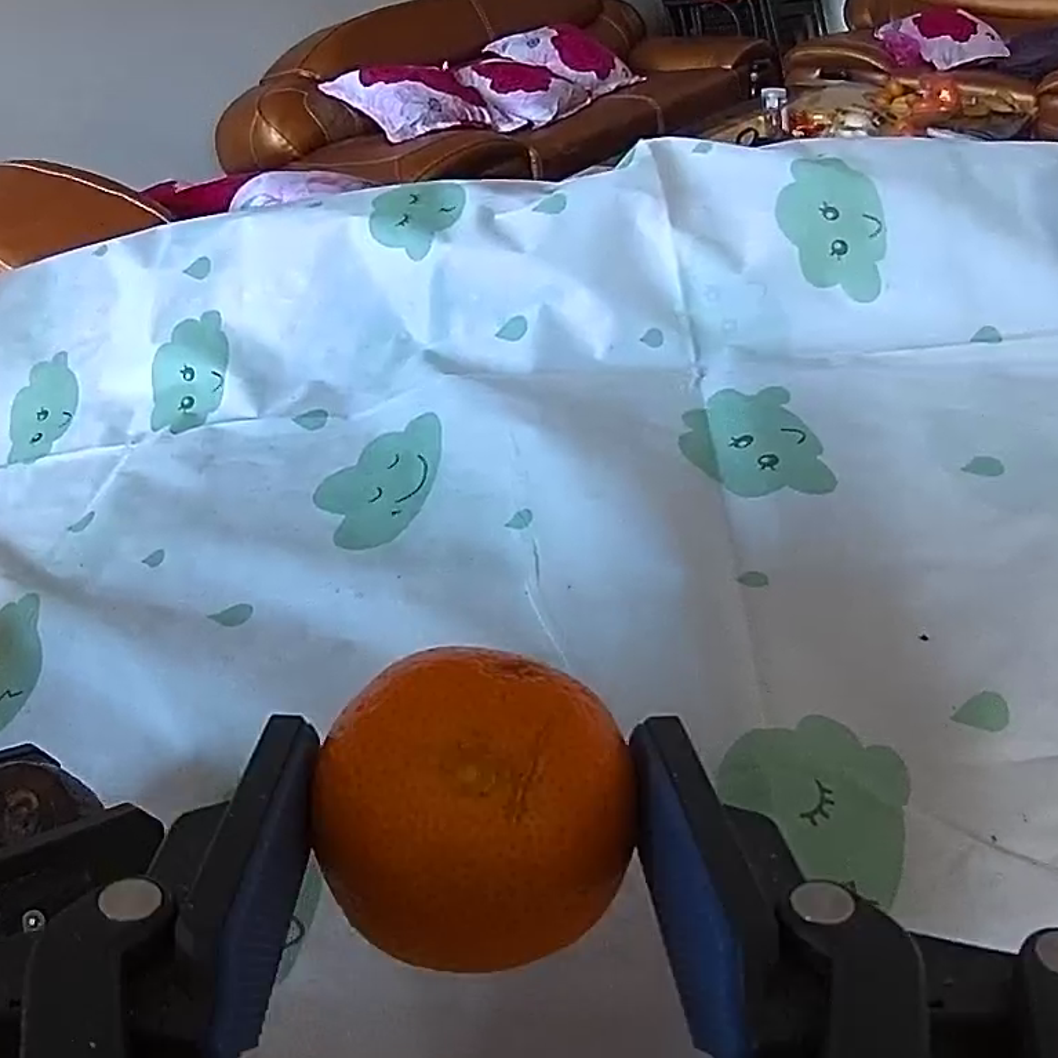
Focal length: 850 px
Input: The arm nudges the dark fruit @ (15, 804) directly toward the orange @ (476, 804). In which image direction does the dark fruit @ (15, 804) move, right or left?
Output: right
Input: Suppose a caption reads 'the dark fruit @ (15, 804) appears on the right side of the orange @ (476, 804)'. Is the caption in error?
Output: yes
Input: If the dark fruit @ (15, 804) gets picked up only if it is not closer to the camera than the orange @ (476, 804), does the dark fruit @ (15, 804) get picked up?
Output: yes
Input: Is `depth(the orange @ (476, 804)) - depth(the dark fruit @ (15, 804))` positive or negative?
Output: negative
